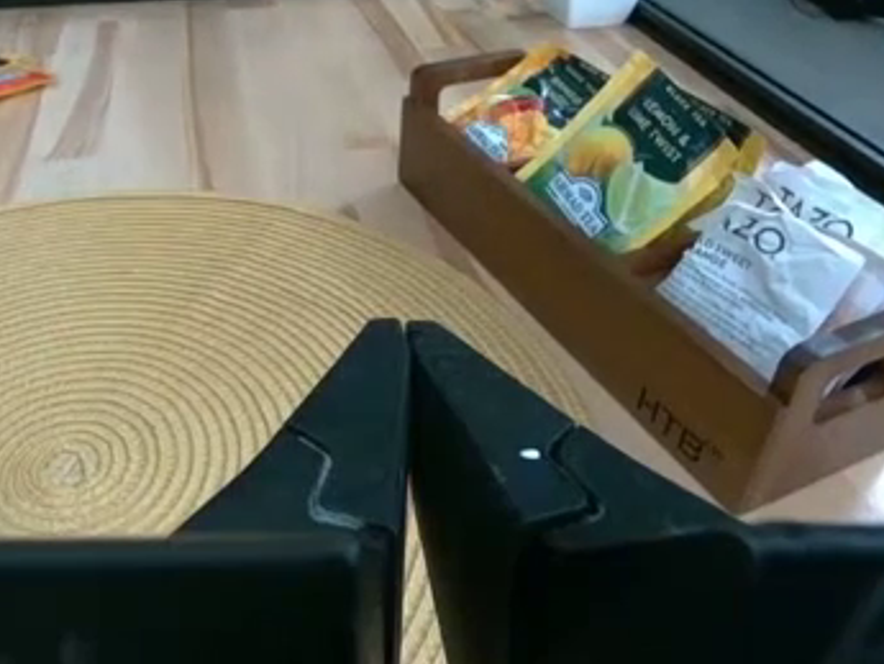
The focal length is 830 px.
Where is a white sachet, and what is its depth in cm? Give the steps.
Location: (762, 278)
Endpoints: (697, 223), (821, 325)
Apparent size = √((821 − 697)² + (325 − 223)²) = 161 px
Physical size ≈ 5.5 cm
Distance from the camera = focal length × physical size ÷ apparent size = 830 × 5.5 ÷ 161 = 28.4 cm
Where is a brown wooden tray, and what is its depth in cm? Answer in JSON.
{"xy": [762, 437], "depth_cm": 25.8}
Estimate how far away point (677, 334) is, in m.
0.281
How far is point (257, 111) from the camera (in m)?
0.531
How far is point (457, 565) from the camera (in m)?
0.079
